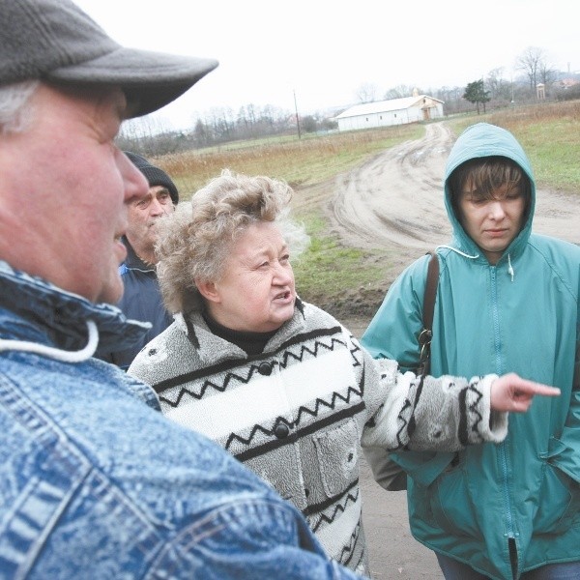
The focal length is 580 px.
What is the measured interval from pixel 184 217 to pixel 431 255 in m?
0.99

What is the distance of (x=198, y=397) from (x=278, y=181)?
33.2 inches

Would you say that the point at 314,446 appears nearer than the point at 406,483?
Yes

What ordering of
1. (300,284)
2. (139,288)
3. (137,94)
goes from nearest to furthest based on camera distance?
(137,94), (139,288), (300,284)

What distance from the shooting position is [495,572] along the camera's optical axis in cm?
216

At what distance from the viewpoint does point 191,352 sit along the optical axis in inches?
75.9

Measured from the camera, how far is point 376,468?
8.07 feet

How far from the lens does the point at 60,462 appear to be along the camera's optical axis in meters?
0.67

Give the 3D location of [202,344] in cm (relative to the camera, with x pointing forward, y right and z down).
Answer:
(190, -29, 18)

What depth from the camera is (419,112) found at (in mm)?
77938

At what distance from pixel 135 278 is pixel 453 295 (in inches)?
66.2

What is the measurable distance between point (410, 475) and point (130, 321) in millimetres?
1575

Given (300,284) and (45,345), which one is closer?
(45,345)

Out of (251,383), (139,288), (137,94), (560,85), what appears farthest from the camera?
(560,85)

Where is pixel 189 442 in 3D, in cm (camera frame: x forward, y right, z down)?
(76, -13, 20)

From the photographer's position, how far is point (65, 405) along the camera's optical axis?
2.37ft

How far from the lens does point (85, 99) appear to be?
0.90 metres

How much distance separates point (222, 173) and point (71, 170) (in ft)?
4.36

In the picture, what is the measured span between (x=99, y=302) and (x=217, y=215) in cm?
97

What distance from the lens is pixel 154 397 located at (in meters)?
1.16

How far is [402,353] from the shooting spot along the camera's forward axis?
2.29 metres

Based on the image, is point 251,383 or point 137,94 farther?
point 251,383

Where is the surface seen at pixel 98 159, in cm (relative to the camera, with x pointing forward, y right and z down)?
(91, -30, -20)
